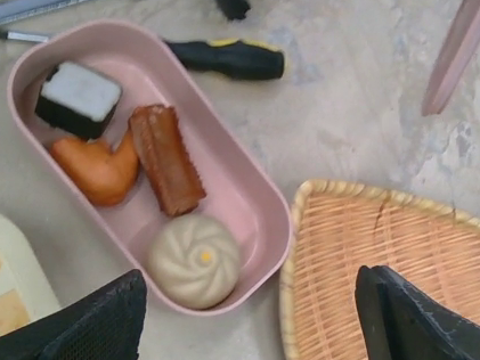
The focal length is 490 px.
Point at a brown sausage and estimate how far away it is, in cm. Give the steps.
Pixel: (167, 158)
Edge pixels: (146, 106), (186, 213)
Span in pixels = √((186 − 146)² + (213 − 106)²) = 114 px
True span ≈ 7.4 cm
Depth = focal length × true span ÷ span in pixels = 490 × 7.4 ÷ 114 = 31.8 cm
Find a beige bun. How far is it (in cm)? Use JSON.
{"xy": [194, 259], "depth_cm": 28.5}
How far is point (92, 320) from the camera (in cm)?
10.5
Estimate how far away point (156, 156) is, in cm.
30.6
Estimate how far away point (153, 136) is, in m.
0.31
